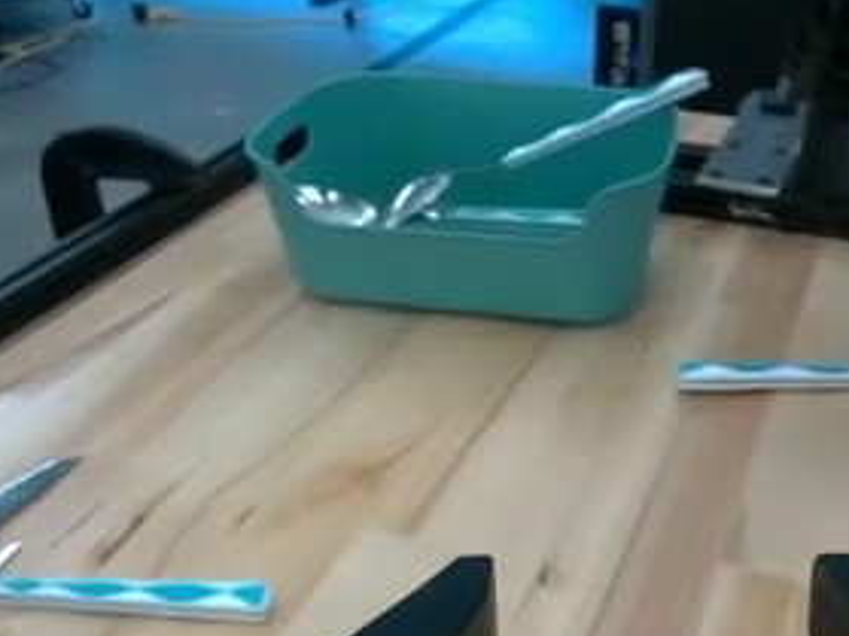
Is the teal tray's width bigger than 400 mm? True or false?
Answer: false
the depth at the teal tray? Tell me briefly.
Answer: Somewhere near 556 mm.
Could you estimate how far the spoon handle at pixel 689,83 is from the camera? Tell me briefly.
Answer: Somewhere near 514 mm.
